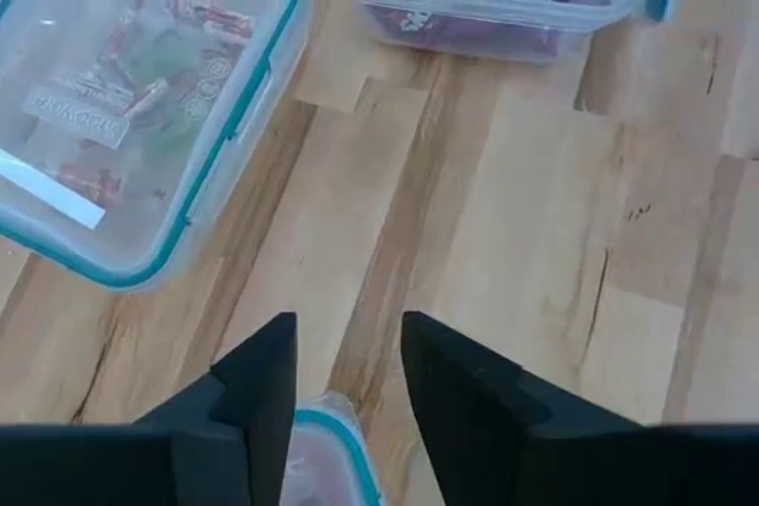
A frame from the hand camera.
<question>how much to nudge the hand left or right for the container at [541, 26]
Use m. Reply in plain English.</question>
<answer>The off-center distance of the container at [541, 26] from the gripper centerline is 0.111 meters to the right.</answer>
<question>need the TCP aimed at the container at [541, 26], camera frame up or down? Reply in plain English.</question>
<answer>Aiming the end effector at the container at [541, 26] requires, in the camera image, a move up.</answer>
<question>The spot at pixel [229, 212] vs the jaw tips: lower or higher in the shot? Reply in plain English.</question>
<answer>In the shot, the spot at pixel [229, 212] appears higher than the jaw tips.</answer>
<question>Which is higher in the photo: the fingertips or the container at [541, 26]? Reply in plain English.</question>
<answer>The container at [541, 26] is higher in the photo.</answer>
